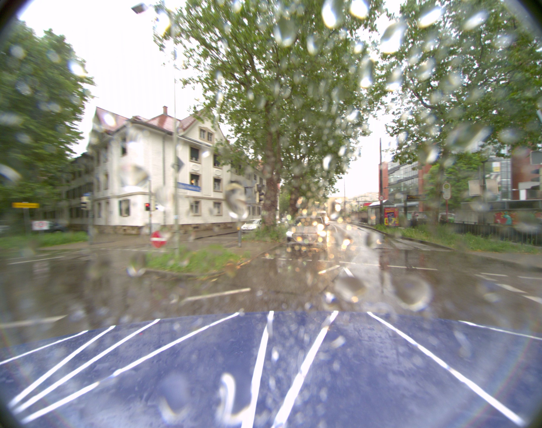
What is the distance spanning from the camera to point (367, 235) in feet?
53.1

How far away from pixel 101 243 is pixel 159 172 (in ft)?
25.5

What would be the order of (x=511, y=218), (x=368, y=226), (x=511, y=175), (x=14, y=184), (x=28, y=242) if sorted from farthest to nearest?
(x=511, y=175)
(x=368, y=226)
(x=511, y=218)
(x=14, y=184)
(x=28, y=242)

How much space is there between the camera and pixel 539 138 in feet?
24.5

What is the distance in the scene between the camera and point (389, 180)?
184 feet

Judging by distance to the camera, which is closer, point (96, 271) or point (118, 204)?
point (96, 271)

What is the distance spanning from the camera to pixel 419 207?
4374cm

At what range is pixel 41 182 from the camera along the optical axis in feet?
56.6

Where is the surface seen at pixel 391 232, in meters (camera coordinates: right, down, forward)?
(9.60, 1.28, 15.28)

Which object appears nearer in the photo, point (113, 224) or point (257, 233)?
point (257, 233)

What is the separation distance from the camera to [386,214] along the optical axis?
1844 cm

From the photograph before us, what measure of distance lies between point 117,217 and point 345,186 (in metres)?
41.2

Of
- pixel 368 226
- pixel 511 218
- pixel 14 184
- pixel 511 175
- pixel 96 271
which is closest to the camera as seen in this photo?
pixel 96 271

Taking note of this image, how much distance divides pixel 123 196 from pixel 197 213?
692 cm

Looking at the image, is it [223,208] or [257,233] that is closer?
[257,233]

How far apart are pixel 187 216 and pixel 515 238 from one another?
77.0 ft

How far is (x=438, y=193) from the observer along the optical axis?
1169 centimetres

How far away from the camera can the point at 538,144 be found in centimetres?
693

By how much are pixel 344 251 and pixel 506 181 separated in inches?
1822

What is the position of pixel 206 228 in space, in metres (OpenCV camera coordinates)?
(-7.66, 1.43, 22.06)

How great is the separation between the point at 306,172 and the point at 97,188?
27056 mm

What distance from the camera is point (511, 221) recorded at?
17475 millimetres

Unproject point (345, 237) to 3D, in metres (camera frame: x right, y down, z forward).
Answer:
(5.89, 1.69, 15.26)
